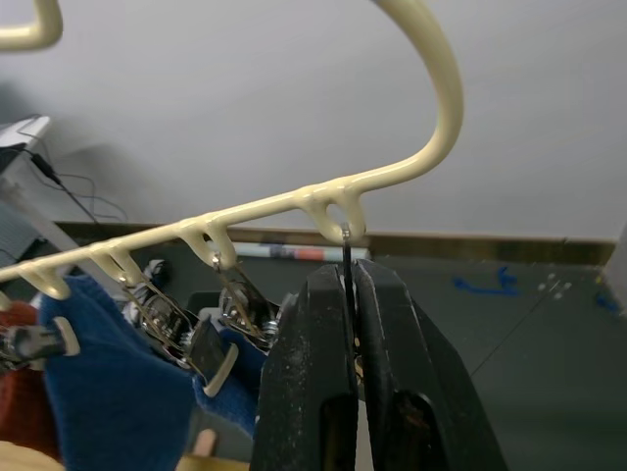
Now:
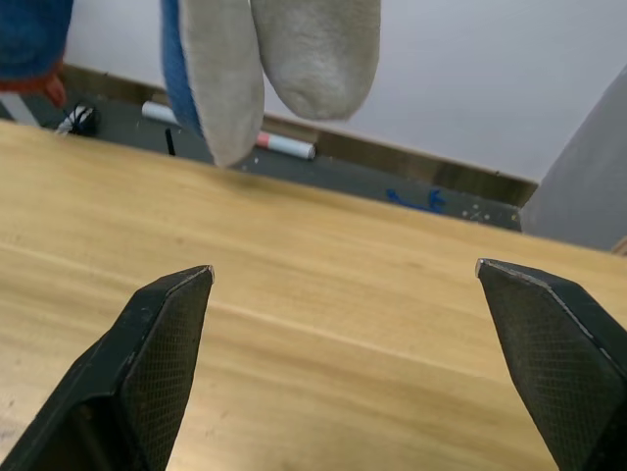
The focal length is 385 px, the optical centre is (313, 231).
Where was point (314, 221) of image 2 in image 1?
out of view
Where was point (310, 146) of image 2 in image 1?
[364, 251]
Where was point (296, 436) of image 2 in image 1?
out of view
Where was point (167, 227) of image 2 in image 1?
out of view
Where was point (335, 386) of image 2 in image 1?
out of view
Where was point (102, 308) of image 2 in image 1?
out of view
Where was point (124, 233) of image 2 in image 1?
out of view
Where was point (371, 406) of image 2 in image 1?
out of view
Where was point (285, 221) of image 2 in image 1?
out of view
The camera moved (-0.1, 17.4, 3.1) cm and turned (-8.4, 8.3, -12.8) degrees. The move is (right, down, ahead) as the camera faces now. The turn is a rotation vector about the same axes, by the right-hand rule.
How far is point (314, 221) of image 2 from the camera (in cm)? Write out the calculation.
Same point in image 1: out of view, so can't triangulate
Estimated depth: about 28.0 cm
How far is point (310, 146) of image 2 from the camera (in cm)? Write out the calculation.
Same point in image 1: (364, 251)
Lens distortion: small
Corrected for the turn = (364, 251) rotated by (8.4, -8.3, 12.8) degrees = (309, 199)
Parallax in y = 199 - 146 = 53 px
Pixels from centre = 199 - 231 = -32 px
Depth = (focal length * move down - pixels from centre * move ahead) / parallax = (385 * 17.4 - (-32) * 3.1) / 53 = (6699 - (-99.2)) / 53 = 6798.2 / 53 = 128.3 cm
